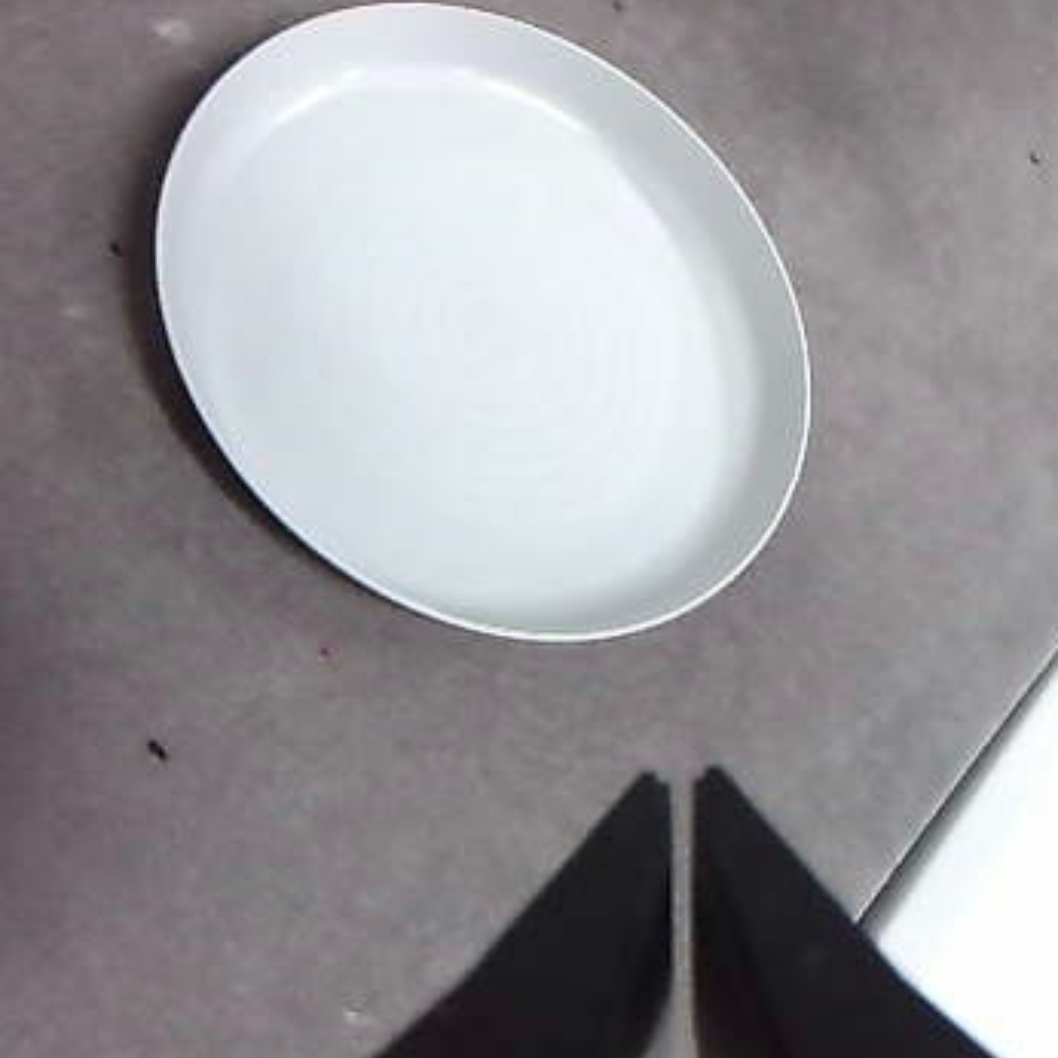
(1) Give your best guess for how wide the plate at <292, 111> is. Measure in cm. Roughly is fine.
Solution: Approx. 19 centimeters
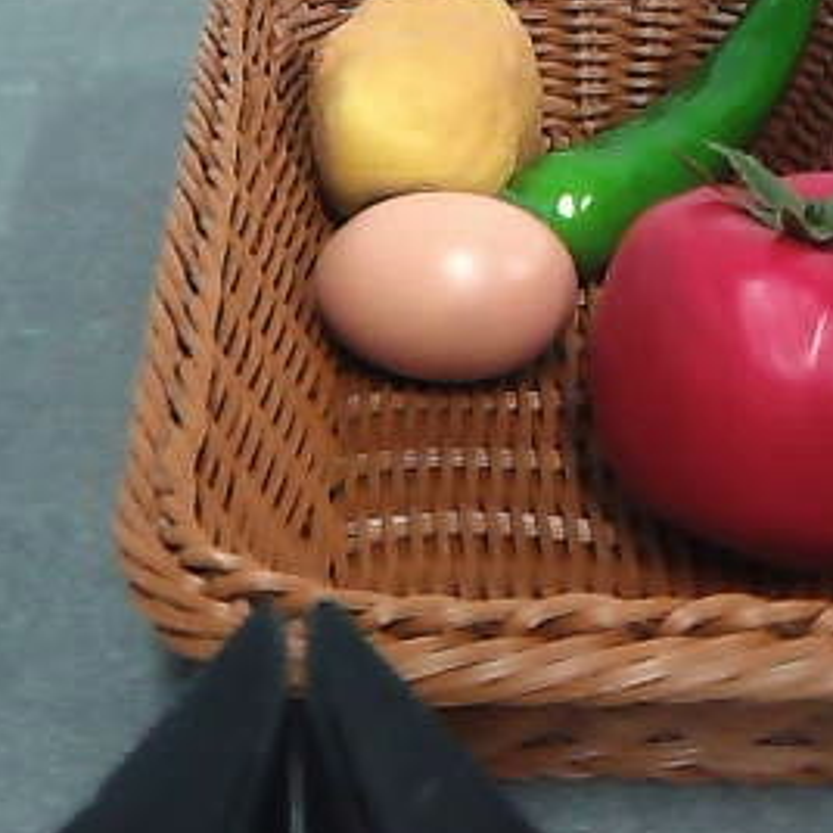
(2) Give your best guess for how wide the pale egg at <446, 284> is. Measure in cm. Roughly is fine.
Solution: Approx. 6 centimeters
